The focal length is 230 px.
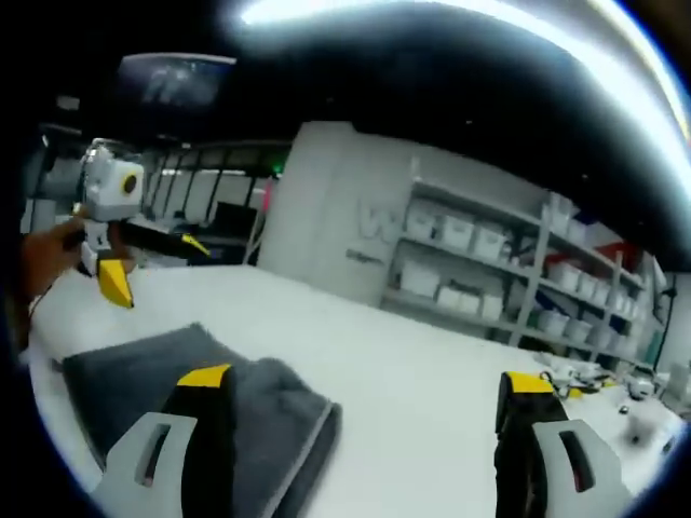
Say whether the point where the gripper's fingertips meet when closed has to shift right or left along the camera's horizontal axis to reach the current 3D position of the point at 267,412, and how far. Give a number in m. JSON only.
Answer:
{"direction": "left", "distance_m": 0.139}

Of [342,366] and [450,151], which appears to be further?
[450,151]

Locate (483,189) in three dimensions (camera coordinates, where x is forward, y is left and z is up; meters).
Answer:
(2.531, -1.594, 1.034)

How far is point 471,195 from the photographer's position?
198.4cm

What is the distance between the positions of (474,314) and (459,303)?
0.209m

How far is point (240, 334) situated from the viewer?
46.0 centimetres

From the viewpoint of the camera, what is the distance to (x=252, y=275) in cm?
102.4

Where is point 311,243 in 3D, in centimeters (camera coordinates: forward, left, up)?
(272.4, 58.5, 31.3)

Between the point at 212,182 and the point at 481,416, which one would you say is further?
the point at 212,182

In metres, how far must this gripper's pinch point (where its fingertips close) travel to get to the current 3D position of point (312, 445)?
0.195

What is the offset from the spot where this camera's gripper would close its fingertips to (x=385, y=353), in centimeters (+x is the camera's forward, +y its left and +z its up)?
(47.5, -6.1, -17.8)

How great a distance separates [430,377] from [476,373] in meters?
0.186

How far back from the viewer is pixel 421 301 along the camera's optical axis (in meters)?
2.178

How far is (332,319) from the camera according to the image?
0.763 m

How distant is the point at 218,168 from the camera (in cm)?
357.5

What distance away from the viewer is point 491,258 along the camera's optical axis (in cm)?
193.9

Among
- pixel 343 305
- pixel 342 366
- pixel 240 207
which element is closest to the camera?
pixel 342 366

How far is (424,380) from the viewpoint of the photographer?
0.489 metres

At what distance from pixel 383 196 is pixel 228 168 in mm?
3087

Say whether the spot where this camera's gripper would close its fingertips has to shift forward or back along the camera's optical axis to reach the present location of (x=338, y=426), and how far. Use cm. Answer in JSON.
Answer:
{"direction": "forward", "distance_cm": 13.0}

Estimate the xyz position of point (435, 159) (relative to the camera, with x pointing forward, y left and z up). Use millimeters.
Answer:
(2628, -988, 1436)

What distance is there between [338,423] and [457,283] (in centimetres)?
264.0

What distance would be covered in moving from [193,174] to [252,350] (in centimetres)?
518.5

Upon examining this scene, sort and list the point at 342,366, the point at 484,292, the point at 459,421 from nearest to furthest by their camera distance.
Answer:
the point at 459,421 < the point at 342,366 < the point at 484,292

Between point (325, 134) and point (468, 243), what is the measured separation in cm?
223.9

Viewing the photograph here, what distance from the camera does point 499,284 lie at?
249.9 centimetres
